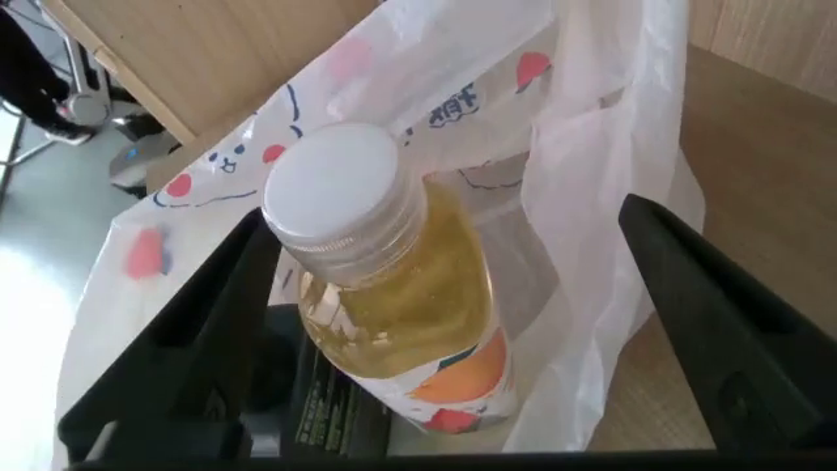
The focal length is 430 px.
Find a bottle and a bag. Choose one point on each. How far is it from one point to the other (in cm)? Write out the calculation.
Bottle: at (373, 228), depth ≈ 10.3 cm
Bag: at (525, 90), depth ≈ 25.7 cm
Offset in the image plane ≈ 11.4 cm
Depth offset = 25.7 - 10.3 = 15.4 cm
Distance = √(offset in the image plane² + depth offset²) = √(11.4² + 15.4²) = 19.2 cm
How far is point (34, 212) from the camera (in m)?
1.885
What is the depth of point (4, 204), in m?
1.992
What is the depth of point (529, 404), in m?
0.193
